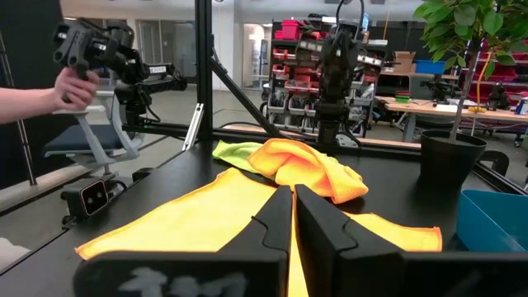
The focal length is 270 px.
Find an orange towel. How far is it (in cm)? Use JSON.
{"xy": [285, 159], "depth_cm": 53.2}
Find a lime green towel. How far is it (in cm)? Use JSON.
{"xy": [233, 153], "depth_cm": 64.8}
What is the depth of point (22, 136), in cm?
208.4
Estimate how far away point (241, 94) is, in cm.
74.4
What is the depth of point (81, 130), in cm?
181.1
